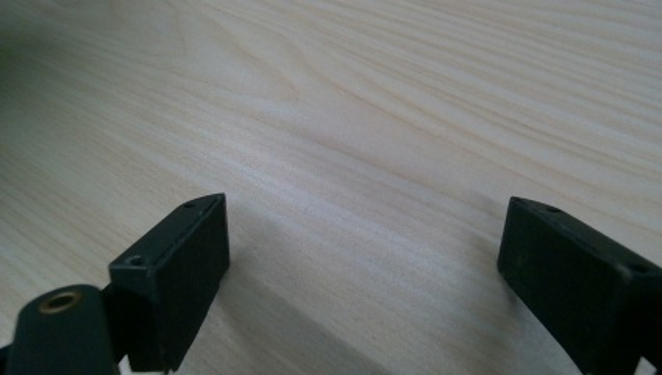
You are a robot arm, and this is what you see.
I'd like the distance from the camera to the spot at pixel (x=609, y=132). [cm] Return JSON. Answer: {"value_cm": 12.8}
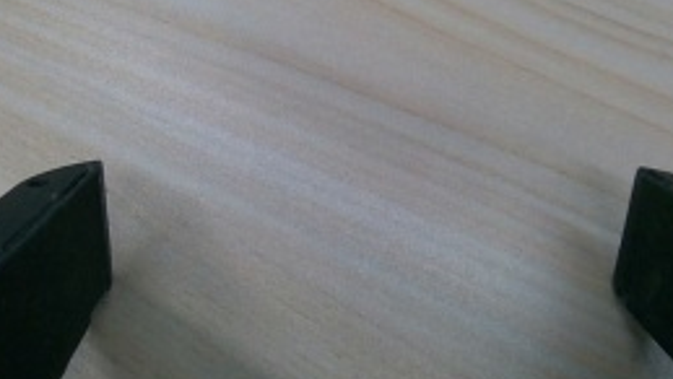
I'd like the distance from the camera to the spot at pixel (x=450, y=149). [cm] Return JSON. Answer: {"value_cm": 11.2}
